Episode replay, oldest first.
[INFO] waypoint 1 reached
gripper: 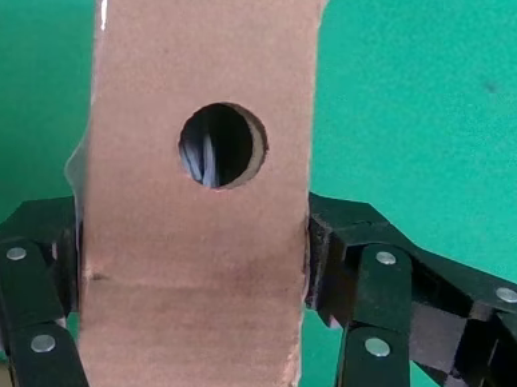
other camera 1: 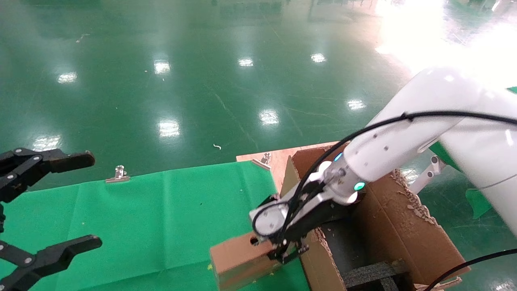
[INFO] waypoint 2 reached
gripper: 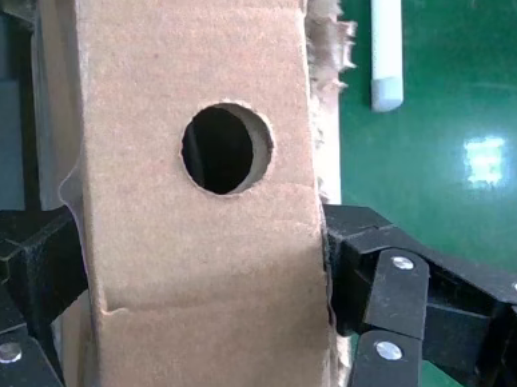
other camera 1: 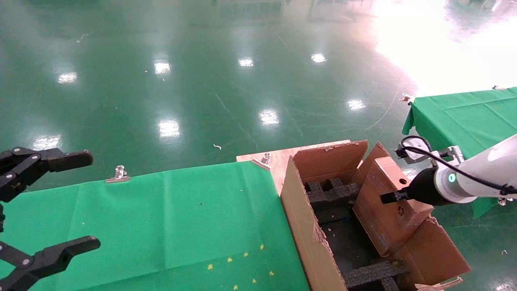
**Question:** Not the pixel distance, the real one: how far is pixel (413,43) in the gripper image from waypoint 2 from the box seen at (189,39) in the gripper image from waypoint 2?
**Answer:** 119.5 cm

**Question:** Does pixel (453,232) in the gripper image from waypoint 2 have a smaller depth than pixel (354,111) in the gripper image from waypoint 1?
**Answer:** nope

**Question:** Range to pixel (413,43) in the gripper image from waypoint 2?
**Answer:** 124.0 cm

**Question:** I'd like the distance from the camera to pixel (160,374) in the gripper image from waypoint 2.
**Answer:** 12.1 cm

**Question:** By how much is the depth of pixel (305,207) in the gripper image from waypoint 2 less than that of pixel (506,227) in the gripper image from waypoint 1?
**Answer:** 30.5 cm

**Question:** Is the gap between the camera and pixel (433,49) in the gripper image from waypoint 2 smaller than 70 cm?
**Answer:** nope

